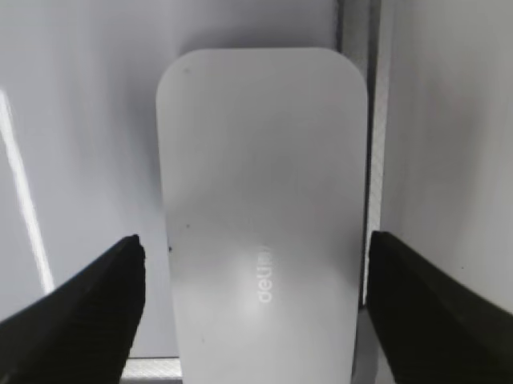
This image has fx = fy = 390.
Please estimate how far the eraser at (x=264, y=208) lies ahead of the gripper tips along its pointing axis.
0.3 in
